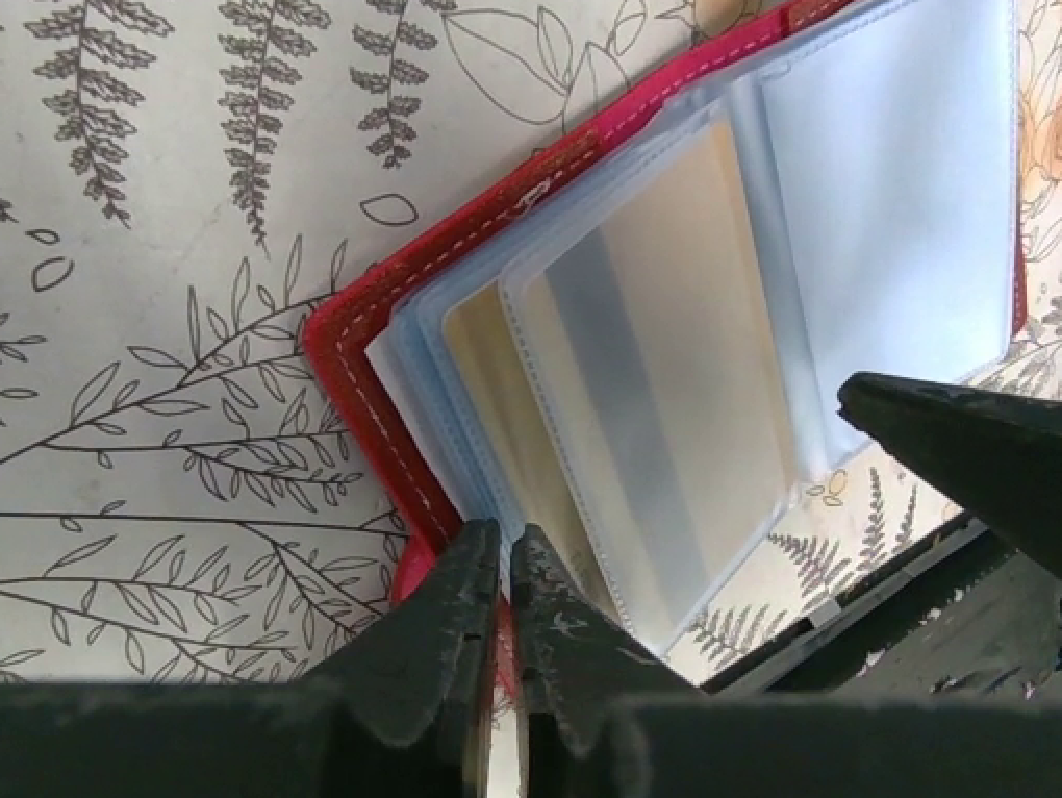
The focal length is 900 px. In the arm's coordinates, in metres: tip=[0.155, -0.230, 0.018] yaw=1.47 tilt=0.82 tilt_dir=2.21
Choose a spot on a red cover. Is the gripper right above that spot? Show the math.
Red cover: at (346, 323)
Where the gripper would land: (465, 519)
Gap right in the picture: about -0.022 m
Gap up in the picture: about 0.039 m
Picture right, in the arm's axes = (cos(yaw), sin(yaw)) = (cos(1.47), sin(1.47)) = (0.101, 0.995)
Picture up, in the arm's axes = (-sin(yaw), cos(yaw)) = (-0.995, 0.101)
Move = gap right * picture right + gap up * picture up = -0.022 * (0.101, 0.995) + 0.039 * (-0.995, 0.101) = (-0.041, -0.018) m
New position = tip + move = (0.155, -0.230) + (-0.041, -0.018) = (0.114, -0.248) m
Length of the move = sqrt((-0.041)^2 + (-0.018)^2) = 0.045 m
Lined up (within 0.02 m)? 0.045 >= 0.02, so no
